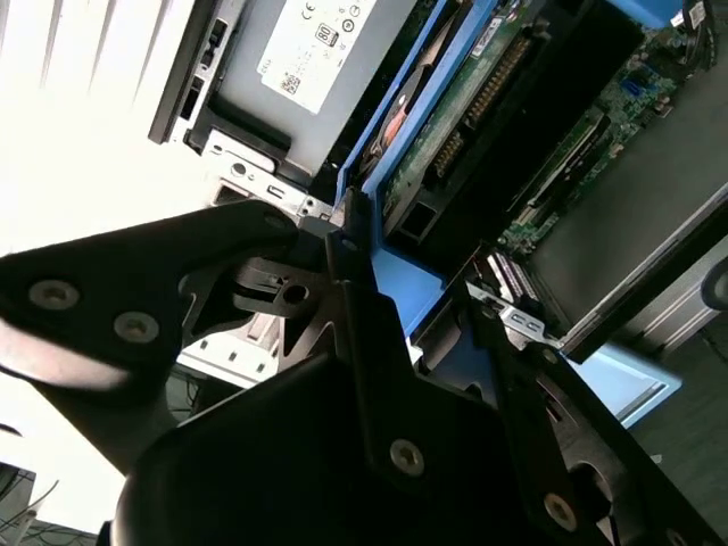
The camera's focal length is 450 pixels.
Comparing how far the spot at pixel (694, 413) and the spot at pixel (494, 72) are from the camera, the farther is the spot at pixel (694, 413).
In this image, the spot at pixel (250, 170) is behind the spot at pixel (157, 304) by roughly 8 in.
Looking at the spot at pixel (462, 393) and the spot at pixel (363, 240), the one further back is the spot at pixel (363, 240).
